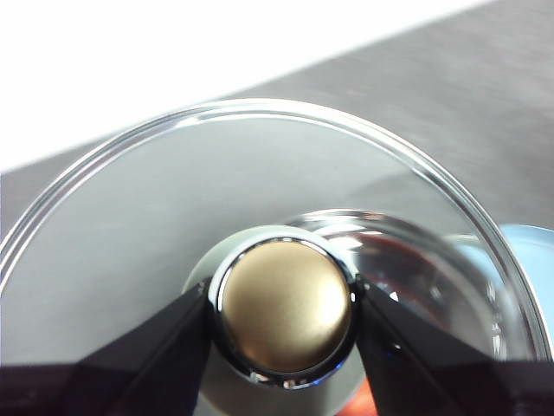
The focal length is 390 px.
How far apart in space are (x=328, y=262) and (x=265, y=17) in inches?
25.32

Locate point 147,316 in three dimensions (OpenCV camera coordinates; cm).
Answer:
(-16.2, 12.9, 46.9)

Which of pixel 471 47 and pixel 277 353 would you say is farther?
pixel 471 47

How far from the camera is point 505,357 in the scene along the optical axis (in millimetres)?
202

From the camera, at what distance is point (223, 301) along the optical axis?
9.4 cm

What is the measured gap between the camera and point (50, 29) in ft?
1.706

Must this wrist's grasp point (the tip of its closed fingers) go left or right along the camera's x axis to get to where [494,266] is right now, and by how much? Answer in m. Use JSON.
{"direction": "right", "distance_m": 0.097}

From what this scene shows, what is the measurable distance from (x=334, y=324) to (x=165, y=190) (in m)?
0.542

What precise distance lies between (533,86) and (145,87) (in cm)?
65.7

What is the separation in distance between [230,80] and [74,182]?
0.575 metres

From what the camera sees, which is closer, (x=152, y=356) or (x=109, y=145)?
(x=152, y=356)

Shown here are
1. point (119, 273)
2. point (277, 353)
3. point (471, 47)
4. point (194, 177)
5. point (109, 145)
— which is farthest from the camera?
point (471, 47)

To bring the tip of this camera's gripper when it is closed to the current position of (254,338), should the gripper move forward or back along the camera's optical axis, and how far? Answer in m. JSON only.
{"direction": "back", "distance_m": 0.042}

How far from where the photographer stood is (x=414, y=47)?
2.599ft

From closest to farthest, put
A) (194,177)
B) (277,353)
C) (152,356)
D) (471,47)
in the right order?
1. (152,356)
2. (277,353)
3. (194,177)
4. (471,47)

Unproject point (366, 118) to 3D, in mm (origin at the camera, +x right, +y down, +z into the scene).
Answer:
(141, -153, 666)

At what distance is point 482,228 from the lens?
0.623 feet

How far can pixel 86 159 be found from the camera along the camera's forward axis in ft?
0.563

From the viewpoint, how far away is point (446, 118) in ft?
2.132

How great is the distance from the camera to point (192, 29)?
608mm

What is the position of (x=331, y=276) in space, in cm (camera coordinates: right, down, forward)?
(1.2, 1.7, 9.7)

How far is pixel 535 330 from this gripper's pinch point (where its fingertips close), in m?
0.120

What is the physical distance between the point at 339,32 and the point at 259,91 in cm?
18.9

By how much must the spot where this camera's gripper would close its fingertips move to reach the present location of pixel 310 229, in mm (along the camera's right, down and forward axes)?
(22, -10, 190)

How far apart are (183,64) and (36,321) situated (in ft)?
1.402

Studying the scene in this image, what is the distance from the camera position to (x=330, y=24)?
2.373ft
